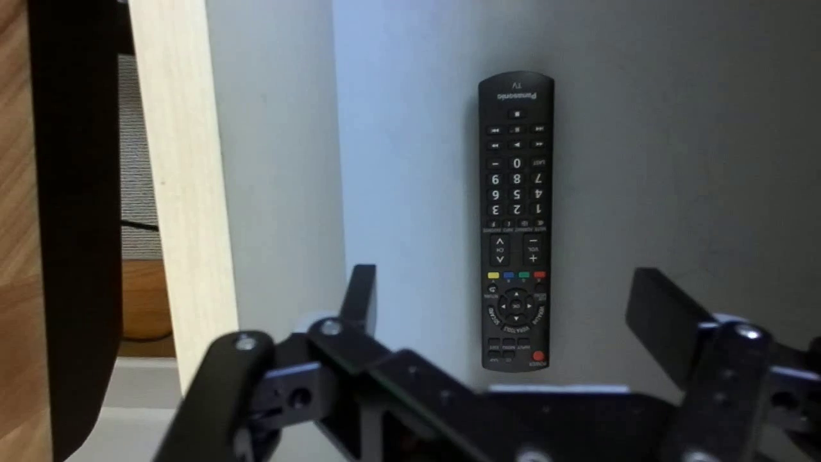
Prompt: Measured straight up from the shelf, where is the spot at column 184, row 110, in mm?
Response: 183 mm

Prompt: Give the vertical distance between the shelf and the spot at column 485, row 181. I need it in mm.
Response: 15 mm

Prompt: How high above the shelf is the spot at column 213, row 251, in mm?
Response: 182 mm

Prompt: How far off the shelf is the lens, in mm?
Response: 345 mm

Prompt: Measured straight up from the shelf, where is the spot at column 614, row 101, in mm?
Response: 0 mm

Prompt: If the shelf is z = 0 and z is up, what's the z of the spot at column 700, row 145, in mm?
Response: 0 mm

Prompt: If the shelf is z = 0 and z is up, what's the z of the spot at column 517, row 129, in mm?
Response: 17 mm

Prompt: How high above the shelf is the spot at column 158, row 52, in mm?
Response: 184 mm

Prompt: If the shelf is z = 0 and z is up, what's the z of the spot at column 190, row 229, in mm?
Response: 183 mm

